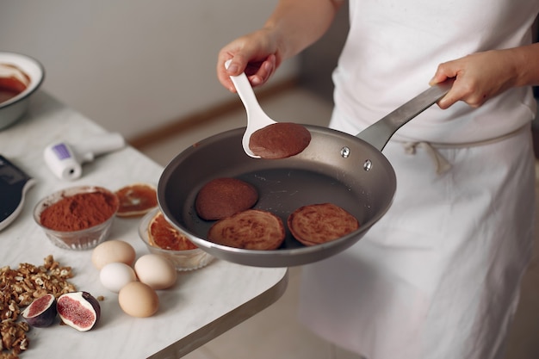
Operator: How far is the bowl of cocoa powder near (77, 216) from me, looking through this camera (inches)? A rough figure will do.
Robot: 52
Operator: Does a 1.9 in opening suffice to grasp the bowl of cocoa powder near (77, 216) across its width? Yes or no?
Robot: no
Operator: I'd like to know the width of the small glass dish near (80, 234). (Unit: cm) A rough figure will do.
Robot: 10
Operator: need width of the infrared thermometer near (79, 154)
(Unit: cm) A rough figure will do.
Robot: 4
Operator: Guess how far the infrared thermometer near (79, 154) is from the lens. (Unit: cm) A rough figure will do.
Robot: 147
